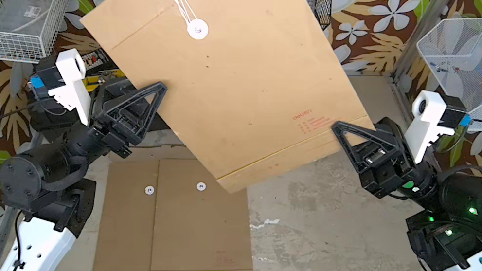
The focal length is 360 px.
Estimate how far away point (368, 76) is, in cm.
124.4
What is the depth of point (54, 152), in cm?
44.6
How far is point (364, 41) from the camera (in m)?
1.16
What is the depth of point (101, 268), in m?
0.83
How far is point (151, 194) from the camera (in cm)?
95.0
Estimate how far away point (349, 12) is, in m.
1.08
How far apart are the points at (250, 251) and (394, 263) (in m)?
0.34
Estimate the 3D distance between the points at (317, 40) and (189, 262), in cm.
63.5
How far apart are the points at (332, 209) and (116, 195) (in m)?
0.57
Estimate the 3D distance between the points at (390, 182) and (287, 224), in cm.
48.4
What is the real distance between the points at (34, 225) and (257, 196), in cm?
60.3
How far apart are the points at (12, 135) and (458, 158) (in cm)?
123.3
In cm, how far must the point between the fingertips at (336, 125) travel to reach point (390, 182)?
10.0
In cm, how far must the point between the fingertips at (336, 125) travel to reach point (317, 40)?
12.4
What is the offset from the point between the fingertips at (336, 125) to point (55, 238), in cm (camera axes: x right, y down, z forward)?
-36.7, 14.7, -0.7
